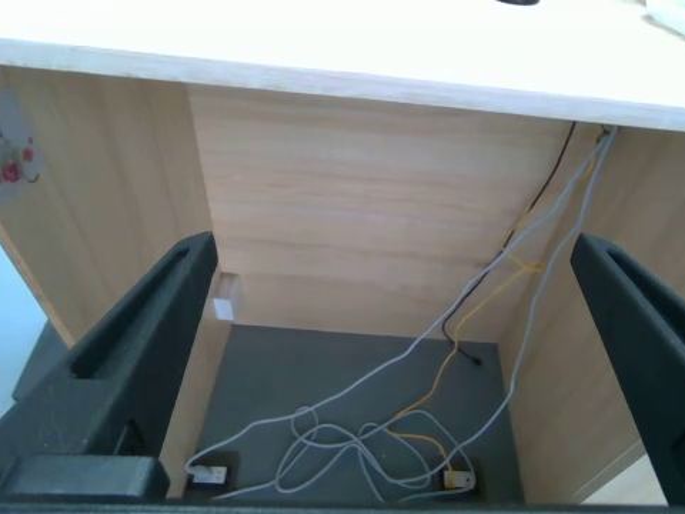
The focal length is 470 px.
hey which is further back, the spot at pixel column 301, row 341 or the spot at pixel column 27, row 174
Answer: the spot at pixel column 301, row 341
How long would a straight line from the spot at pixel column 27, row 174 to the spot at pixel column 94, row 117 be? No need to be exact. Write numbers in words.
Answer: twelve centimetres
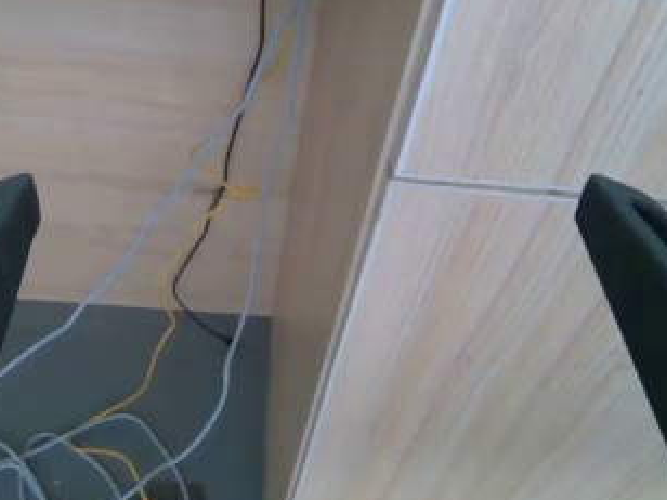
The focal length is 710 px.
hey which is further back, the spot at pixel column 568, row 453 or the spot at pixel column 542, row 232
Answer: the spot at pixel column 568, row 453
How long would a straight line from the spot at pixel column 224, row 420 to the spot at pixel column 204, row 3 be? No need to be exact. Write numbers in words.
Answer: sixty-four centimetres
